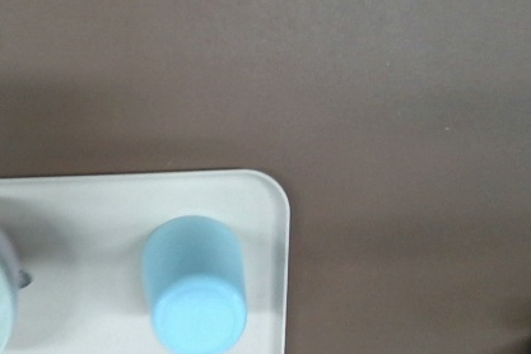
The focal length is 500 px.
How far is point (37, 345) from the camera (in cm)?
37.7
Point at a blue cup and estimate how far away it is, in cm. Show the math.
Position in the image: (192, 254)
Opposite edges: (145, 291), (243, 283)
Size in the image = sqrt((243 - 145)**2 + (291 - 283)**2) = 98 px
Actual size ~ 6.0 cm
Distance = focal length * actual size / size in the image = 500 * 6.0 / 98 = 30.6 cm
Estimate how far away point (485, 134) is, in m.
0.360
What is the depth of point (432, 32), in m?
0.336
